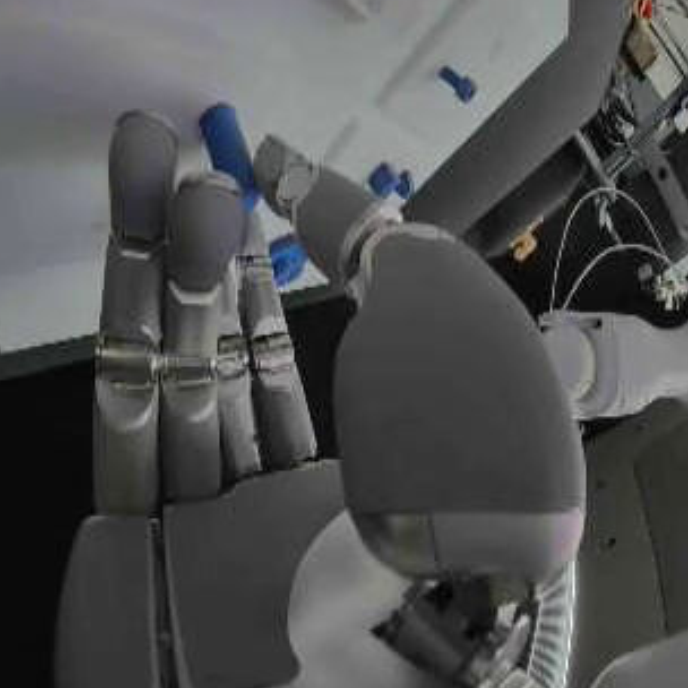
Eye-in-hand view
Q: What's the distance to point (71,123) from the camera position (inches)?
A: Approximately 2.7 inches.
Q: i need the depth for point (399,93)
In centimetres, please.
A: Approximately 16.3 centimetres.
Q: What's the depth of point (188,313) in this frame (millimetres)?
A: Approximately 76 millimetres.
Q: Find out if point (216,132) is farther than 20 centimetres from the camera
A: No.
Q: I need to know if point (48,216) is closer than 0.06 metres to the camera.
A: No.
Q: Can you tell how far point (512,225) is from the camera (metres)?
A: Approximately 1.209 metres.
